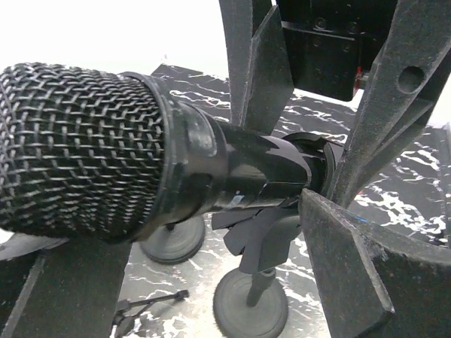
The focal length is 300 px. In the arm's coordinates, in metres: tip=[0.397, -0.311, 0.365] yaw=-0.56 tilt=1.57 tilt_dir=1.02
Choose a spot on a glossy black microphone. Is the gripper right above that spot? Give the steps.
Glossy black microphone: at (96, 155)
Going straight down, the gripper lands at: (221, 330)
Offset right in the picture ≈ -0.025 m
Offset up in the picture ≈ -0.041 m (as if seen from straight overhead; perspective puts the point's pixel above the landing spot)
Picture right, in the arm's axes = (cos(yaw), sin(yaw)) = (cos(-0.56), sin(-0.56)) = (0.847, -0.531)
Picture up, in the arm's axes = (-sin(yaw), cos(yaw)) = (0.531, 0.847)
Move = offset right × picture right + offset up × picture up = -0.025 × (0.847, -0.531) + (-0.041) × (0.531, 0.847) = (-0.043, -0.021) m
Goal = tip + move = (0.397, -0.311) + (-0.043, -0.021) = (0.354, -0.332) m
Distance to move = √((-0.043)² + (-0.021)²) = 0.048 m
Lined up (within 0.02 m)? 0.048 ≥ 0.02, so no
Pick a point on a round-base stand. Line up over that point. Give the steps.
Round-base stand: at (175, 243)
Going straight down, the gripper lands at: (221, 330)
Offset right in the picture ≈ -0.075 m
Offset up in the picture ≈ 0.120 m
Picture right, in the arm's axes = (cos(yaw), sin(yaw)) = (cos(-0.56), sin(-0.56)) = (0.847, -0.531)
Picture up, in the arm's axes = (-sin(yaw), cos(yaw)) = (0.531, 0.847)
Move = offset right × picture right + offset up × picture up = -0.075 × (0.847, -0.531) + 0.120 × (0.531, 0.847) = (0.000, 0.141) m
Goal = tip + move = (0.397, -0.311) + (0.000, 0.141) = (0.397, -0.170) m
Distance to move = √(0.000² + 0.141²) = 0.141 m
Lined up before moving (within 0.02 m)? 0.141 ≥ 0.02, so no
